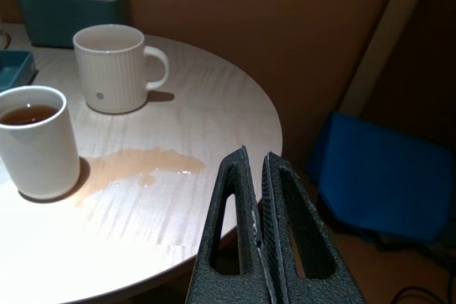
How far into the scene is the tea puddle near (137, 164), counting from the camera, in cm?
The tea puddle near (137, 164) sits about 44.9 cm away.
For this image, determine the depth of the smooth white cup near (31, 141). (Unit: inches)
It's roughly 13.2 in from the lens.
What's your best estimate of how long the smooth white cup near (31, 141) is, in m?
It measures roughly 0.118 m.
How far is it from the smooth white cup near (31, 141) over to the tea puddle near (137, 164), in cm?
About 13.4 cm.
